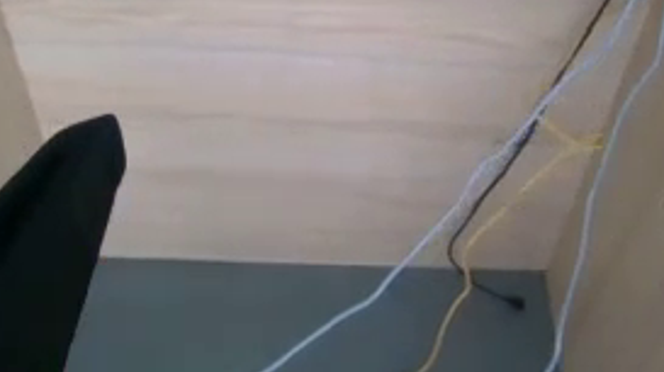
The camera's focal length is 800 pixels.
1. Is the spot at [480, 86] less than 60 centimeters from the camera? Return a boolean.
False
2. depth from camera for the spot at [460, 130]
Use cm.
107.8 centimeters
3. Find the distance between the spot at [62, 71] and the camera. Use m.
1.034 meters
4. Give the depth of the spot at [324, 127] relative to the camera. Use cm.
108.6 centimeters
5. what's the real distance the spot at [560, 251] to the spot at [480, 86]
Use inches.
13.2 inches
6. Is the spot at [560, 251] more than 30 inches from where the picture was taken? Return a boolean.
True
